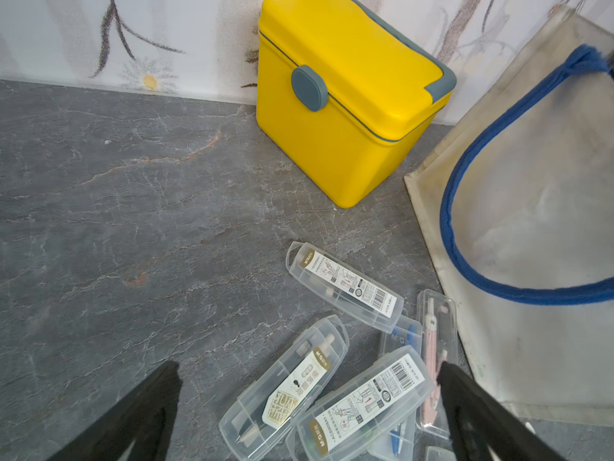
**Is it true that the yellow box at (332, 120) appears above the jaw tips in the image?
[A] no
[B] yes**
B

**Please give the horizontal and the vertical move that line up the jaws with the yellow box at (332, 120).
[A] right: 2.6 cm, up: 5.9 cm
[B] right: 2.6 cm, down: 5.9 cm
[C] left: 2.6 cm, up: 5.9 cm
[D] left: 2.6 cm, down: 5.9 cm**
A

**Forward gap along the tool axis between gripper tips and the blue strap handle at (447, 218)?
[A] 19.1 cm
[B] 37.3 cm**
A

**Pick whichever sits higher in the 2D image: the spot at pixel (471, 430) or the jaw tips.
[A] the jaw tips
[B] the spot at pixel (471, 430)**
A

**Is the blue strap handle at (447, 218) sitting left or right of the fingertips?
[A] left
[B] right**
B

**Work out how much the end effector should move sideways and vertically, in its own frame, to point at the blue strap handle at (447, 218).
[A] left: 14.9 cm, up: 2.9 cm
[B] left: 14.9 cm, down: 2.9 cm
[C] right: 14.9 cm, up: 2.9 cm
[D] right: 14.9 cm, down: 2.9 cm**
D

